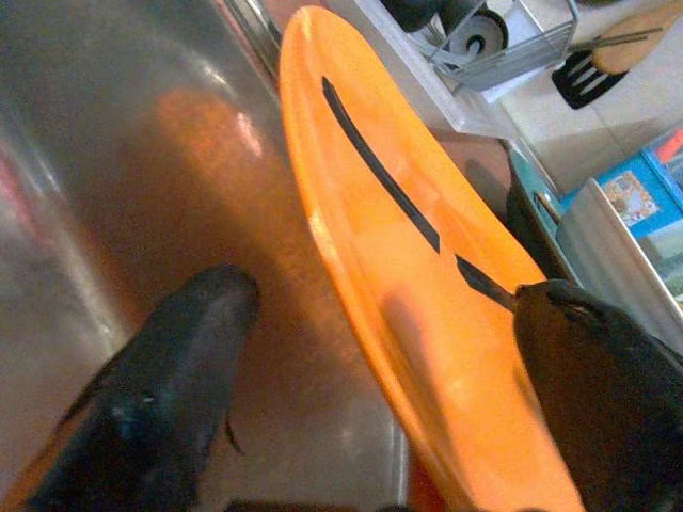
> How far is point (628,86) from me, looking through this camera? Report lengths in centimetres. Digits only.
62.3
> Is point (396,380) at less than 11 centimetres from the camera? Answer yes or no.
Yes
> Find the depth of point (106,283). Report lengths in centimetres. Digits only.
23.1
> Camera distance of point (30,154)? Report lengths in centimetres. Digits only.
22.9
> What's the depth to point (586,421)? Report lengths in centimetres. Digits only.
7.7
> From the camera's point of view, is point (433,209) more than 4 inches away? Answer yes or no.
Yes
